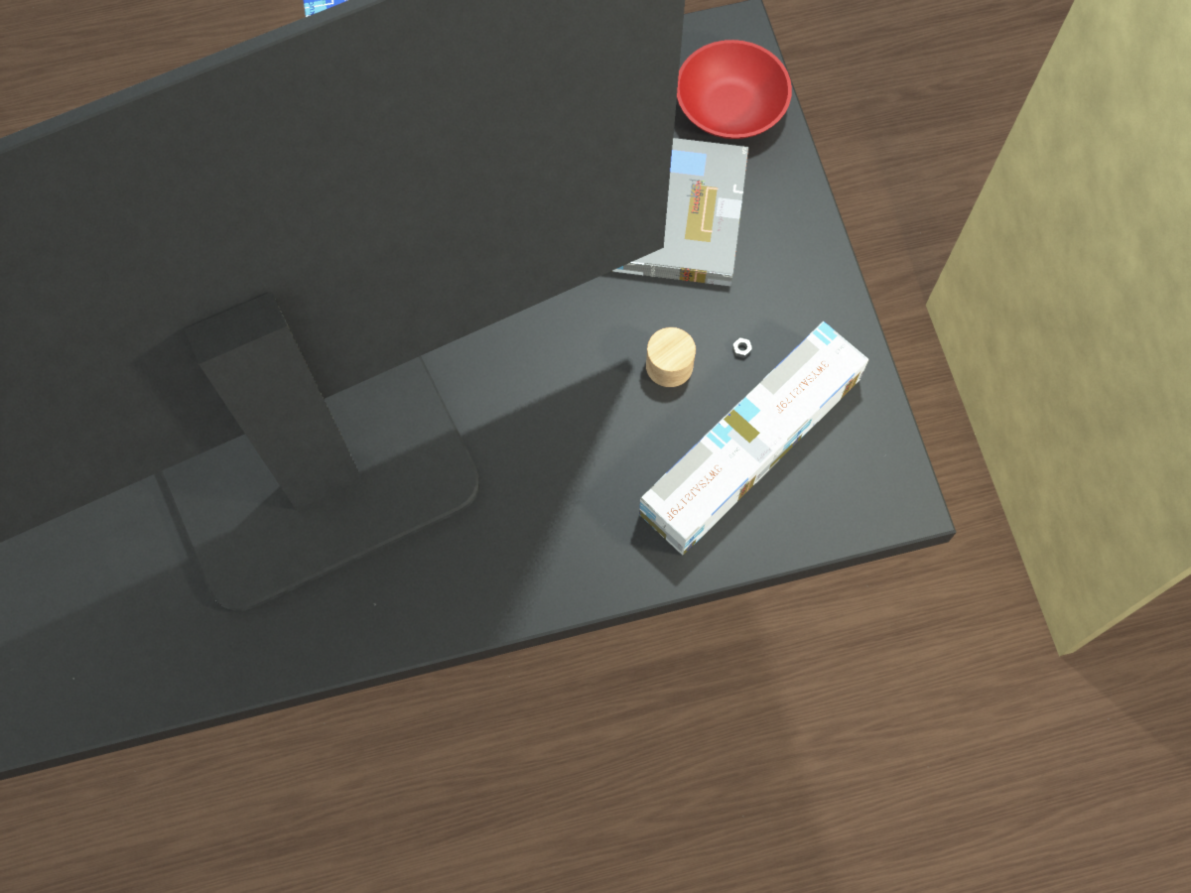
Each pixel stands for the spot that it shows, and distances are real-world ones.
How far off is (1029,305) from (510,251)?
946 mm

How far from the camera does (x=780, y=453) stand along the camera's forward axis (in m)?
1.05

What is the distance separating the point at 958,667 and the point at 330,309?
121.4 centimetres

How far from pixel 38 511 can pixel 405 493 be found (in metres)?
0.26

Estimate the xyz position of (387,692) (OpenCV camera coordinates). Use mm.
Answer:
(-274, 324, 1807)

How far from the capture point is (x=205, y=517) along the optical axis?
104.3 centimetres

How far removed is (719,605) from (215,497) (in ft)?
3.07

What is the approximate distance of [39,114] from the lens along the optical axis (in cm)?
212.9

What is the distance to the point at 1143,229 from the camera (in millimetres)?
1347

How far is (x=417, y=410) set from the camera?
1.07 m

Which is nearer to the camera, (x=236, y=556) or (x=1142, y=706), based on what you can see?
(x=236, y=556)

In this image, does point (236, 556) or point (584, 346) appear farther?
point (584, 346)

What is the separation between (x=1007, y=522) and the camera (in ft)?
6.19

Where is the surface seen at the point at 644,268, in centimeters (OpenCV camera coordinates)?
(4.0, -14.5, 111.5)

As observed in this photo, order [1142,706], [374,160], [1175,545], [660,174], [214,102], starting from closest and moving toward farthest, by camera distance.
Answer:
[214,102] < [374,160] < [660,174] < [1175,545] < [1142,706]

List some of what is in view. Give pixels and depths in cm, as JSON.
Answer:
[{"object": "bowl", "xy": [733, 88], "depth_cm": 118.6}, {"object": "box", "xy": [751, 438], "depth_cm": 103.0}]

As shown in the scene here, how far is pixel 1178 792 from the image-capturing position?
5.764ft

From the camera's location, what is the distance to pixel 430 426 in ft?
3.51
